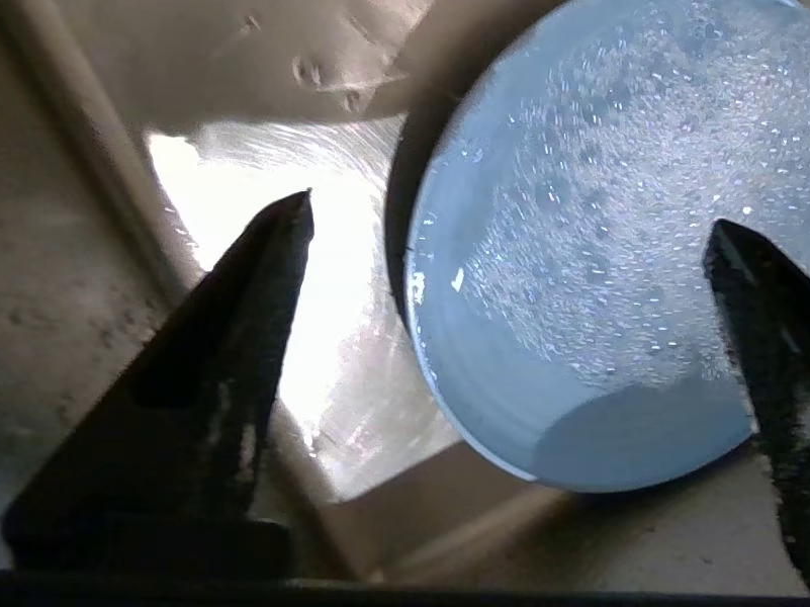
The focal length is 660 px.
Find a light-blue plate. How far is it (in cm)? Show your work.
Pixel: (640, 224)
Opposite edges: (469, 442), (809, 9)
Apparent size = √((809 − 469)² + (442 − 9)²) = 551 px
Actual size ≈ 19.8 cm
Depth = focal length × actual size / apparent size = 660 × 19.8 / 551 = 23.7 cm
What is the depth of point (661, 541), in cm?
27.1
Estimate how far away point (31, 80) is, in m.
0.190
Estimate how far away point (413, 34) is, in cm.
22.3
